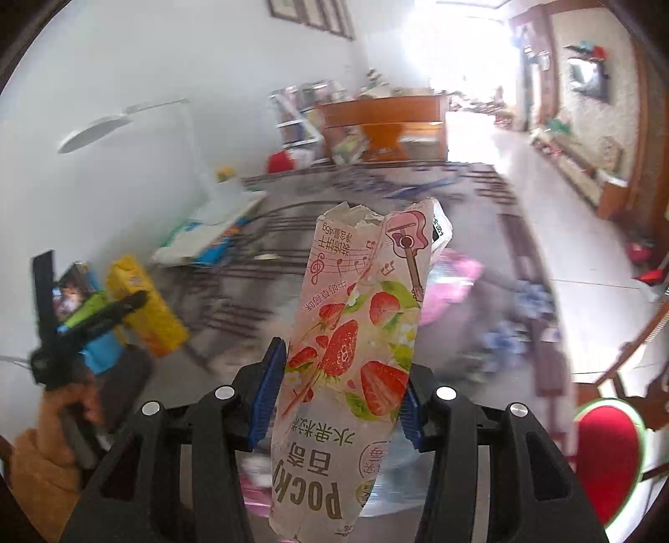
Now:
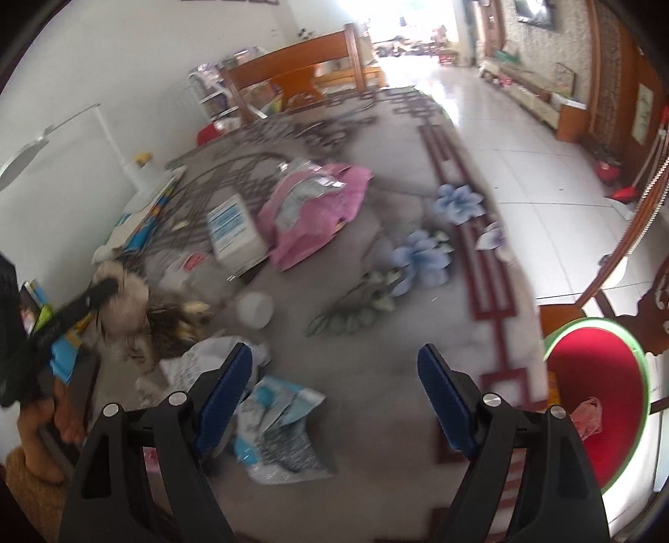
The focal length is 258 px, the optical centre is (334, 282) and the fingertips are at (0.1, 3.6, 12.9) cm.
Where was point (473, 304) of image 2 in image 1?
[537, 383]
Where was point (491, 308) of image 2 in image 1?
[549, 387]
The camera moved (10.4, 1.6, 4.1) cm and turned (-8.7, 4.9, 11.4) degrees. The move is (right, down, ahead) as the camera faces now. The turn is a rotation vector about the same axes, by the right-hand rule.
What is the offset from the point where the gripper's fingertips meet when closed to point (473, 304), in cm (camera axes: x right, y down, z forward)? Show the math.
Same point in image 1: (537, 383)
Lens distortion: too large to triangulate
Estimated depth ≈ 18.8 cm
Right of the camera ≈ 11.3 cm
Down from the camera ≈ 1.8 cm
Offset = (right, down, depth) - fingertips = (11.3, 1.8, 18.8) - (0.1, 3.6, 12.9) = (11.2, -1.8, 5.9) cm
If I closed now, would that point be between the fingertips? no
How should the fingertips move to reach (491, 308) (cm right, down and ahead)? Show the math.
Same point in image 1: (549, 387)
Lens distortion: too large to triangulate
Estimated depth ≈ 18.1 cm
Right of the camera ≈ 12.7 cm
Down from the camera ≈ 2.1 cm
Offset = (right, down, depth) - fingertips = (12.7, 2.1, 18.1) - (0.1, 3.6, 12.9) = (12.6, -1.5, 5.2) cm
If I closed now, would that point be between the fingertips? no
